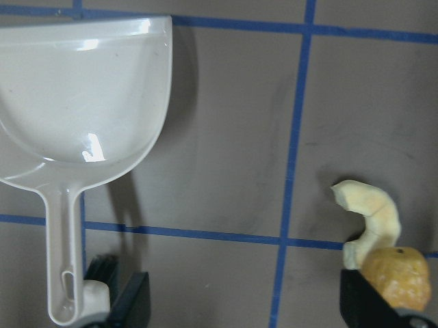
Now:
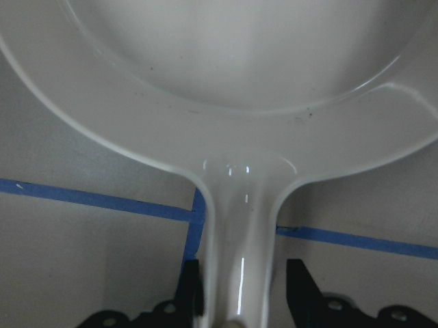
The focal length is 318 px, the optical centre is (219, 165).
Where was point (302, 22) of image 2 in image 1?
[106, 121]
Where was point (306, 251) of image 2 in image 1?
[145, 241]
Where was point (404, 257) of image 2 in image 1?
[203, 240]
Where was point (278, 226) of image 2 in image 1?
[125, 226]
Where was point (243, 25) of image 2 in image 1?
[80, 125]
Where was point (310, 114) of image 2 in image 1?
[117, 162]
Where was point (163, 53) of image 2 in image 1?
[46, 142]
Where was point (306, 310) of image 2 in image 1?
on the gripper
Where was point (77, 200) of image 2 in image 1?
[15, 221]
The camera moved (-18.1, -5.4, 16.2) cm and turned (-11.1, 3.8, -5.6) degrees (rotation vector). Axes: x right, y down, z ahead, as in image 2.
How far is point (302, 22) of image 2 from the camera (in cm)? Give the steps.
In image 1: (106, 121)
Lens distortion: small
With the camera's turn undone = (106, 121) rotated by (11.1, -3.8, 5.6) degrees = (83, 41)
Shift in x = 83 - 302 = -219 px
Pixels from centre = 83 - 219 = -136 px
Depth = (focal length * move right - pixels from centre * move ahead) / shift = (318 * (-18.1) - (-136) * 16.2) / (-219) = (-5755.8 - (-2203.2)) / (-219) = -3552.6 / (-219) = 16.2 cm
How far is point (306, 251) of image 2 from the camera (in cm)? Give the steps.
In image 1: (145, 241)
Lens distortion: small
With the camera's turn undone = (145, 241) rotated by (11.1, -3.8, 5.6) degrees = (120, 170)
Shift in x = 120 - 306 = -186 px
Pixels from centre = 120 - 219 = -99 px
Depth = (focal length * move right - pixels from centre * move ahead) / shift = (318 * (-18.1) - (-99) * 16.2) / (-186) = (-5755.8 - (-1603.8)) / (-186) = -4152 / (-186) = 22.3 cm
